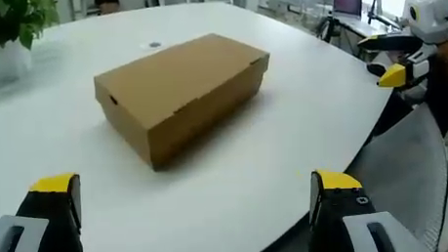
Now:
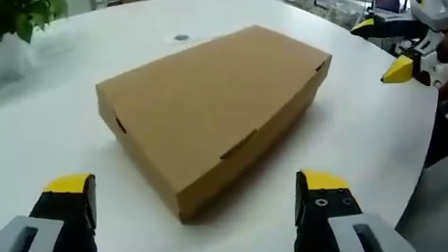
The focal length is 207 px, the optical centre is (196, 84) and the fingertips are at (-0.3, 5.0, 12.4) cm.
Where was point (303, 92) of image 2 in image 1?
[238, 78]
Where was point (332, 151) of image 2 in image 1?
[271, 126]
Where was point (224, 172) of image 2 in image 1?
[178, 126]
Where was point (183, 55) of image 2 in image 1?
[156, 56]
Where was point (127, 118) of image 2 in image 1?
[118, 93]
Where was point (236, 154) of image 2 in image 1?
[183, 113]
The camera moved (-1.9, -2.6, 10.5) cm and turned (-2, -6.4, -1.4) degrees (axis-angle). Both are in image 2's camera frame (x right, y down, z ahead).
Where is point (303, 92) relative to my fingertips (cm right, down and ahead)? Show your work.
Match in image 1: (238, 78)
Lens distortion: too large to triangulate
Depth by eye ≈ 21.6 cm
Right of the camera ≈ 12.4 cm
Down from the camera ≈ 0.9 cm
Offset = (right, down, depth) - fingertips = (12.4, 0.9, 21.6) - (-0.3, 5.0, 12.4) = (12.7, -4.1, 9.2) cm
Between the fingers? no
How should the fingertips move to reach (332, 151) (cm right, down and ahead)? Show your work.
Match in image 1: (271, 126)
Lens distortion: too large to triangulate
Depth by eye ≈ 23.3 cm
Right of the camera ≈ 19.2 cm
Down from the camera ≈ 9.4 cm
Offset = (right, down, depth) - fingertips = (19.2, 9.4, 23.3) - (-0.3, 5.0, 12.4) = (19.5, 4.4, 10.9) cm
Between the fingers? no
